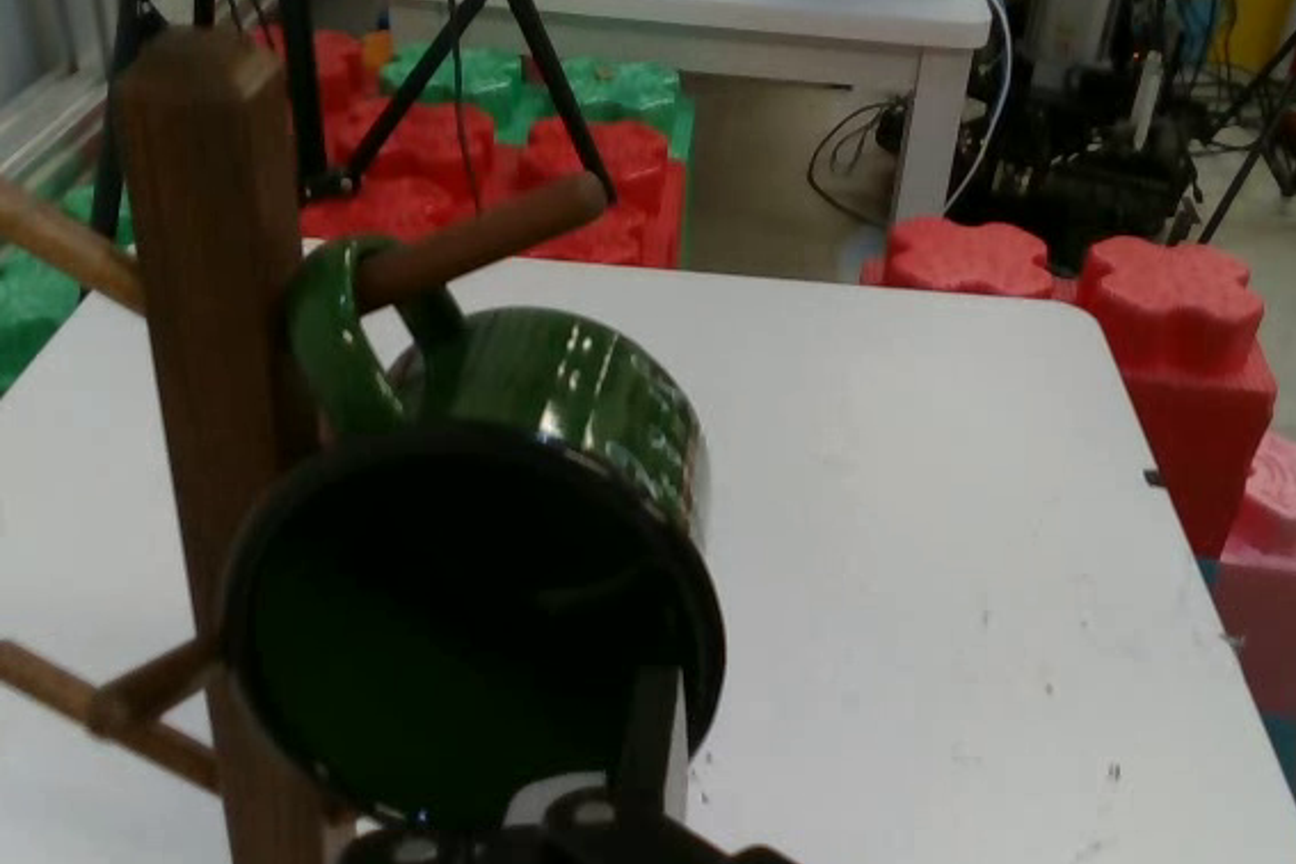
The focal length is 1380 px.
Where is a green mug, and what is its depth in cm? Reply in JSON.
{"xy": [453, 590], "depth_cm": 31.8}
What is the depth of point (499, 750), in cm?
29.1
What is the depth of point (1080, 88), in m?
2.216
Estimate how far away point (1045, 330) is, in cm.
84.5
